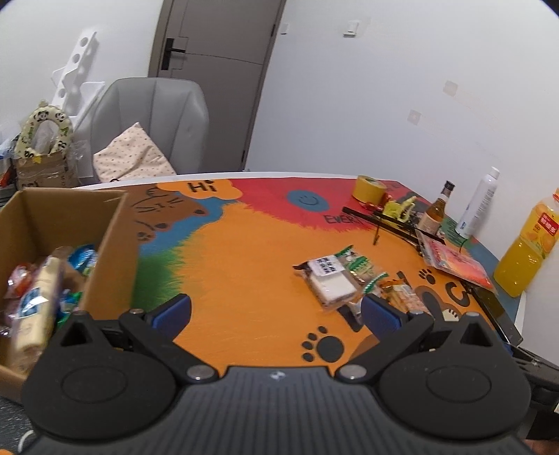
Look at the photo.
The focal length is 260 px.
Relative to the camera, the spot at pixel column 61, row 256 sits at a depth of 20.4 cm.
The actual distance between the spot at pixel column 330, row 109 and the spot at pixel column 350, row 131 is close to 20.9 cm.
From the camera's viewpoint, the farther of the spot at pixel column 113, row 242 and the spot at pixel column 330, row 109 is the spot at pixel column 330, row 109.
